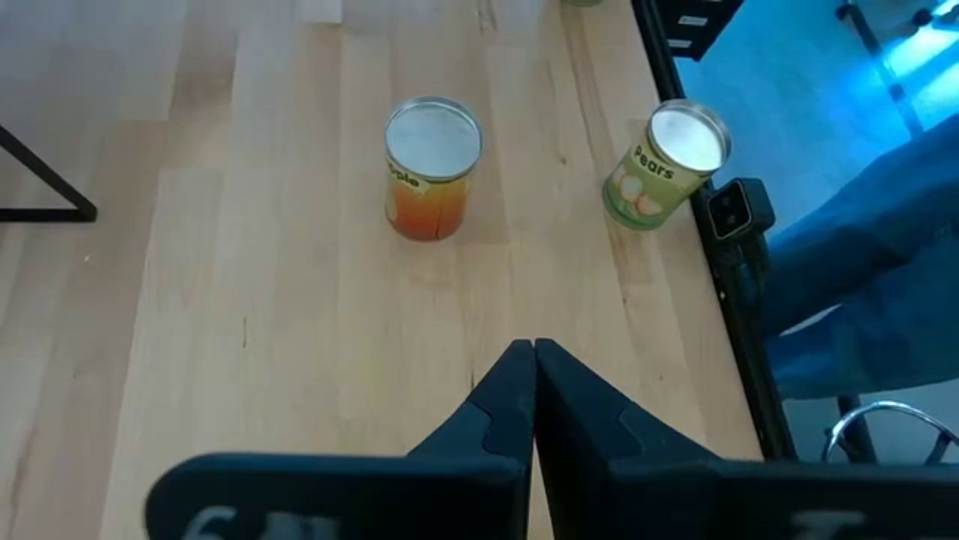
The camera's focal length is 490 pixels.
Find the orange can. Give the pixel, then the depth in mm.
Answer:
432,167, 322 mm
